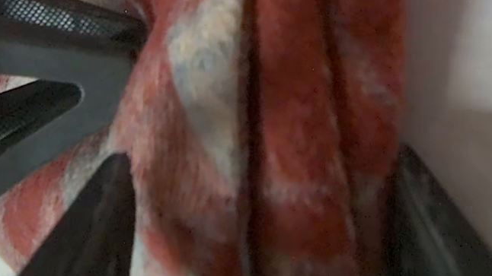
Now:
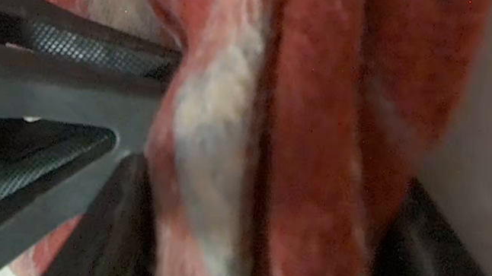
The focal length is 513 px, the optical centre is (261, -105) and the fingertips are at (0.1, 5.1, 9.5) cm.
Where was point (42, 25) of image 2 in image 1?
out of view
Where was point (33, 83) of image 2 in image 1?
[5, 43]
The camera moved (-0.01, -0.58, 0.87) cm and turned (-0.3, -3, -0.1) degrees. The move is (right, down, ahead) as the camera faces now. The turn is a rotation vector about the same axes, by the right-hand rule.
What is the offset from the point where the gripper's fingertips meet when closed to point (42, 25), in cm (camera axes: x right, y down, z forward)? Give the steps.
In image 1: out of view, so can't triangulate
Depth ≈ 14.2 cm
Right of the camera ≈ -6.1 cm
Down from the camera ≈ 3.4 cm
From the fingertips = (right, down, depth) − fingertips = (-6.1, 3.4, 14.2) − (0.1, 5.1, 9.5) = (-6.2, -1.7, 4.7) cm
Would closing now pinch that exact spot? no
